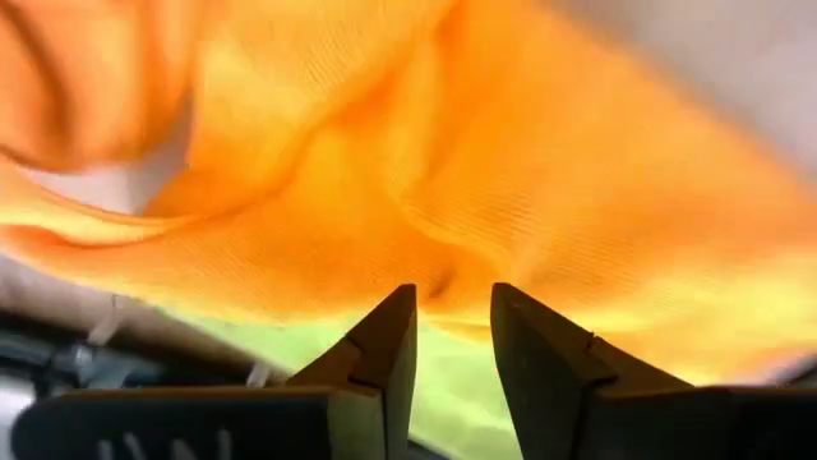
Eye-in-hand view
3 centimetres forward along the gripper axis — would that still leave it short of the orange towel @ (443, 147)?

Yes

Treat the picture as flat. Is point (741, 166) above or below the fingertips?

Above

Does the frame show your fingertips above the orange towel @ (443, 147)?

No

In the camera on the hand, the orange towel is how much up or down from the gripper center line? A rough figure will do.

3 centimetres up

